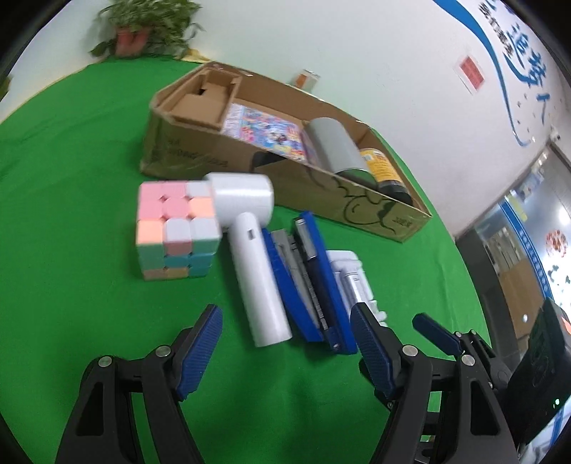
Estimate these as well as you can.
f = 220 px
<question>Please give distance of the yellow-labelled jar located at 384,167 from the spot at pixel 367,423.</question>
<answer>34.0 cm</answer>
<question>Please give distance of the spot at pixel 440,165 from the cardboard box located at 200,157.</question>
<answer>169.7 cm</answer>
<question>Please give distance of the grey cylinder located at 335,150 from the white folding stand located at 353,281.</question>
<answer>16.9 cm</answer>
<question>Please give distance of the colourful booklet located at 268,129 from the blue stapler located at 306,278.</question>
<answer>24.1 cm</answer>
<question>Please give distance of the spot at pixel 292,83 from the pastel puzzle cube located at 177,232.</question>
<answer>101.0 cm</answer>
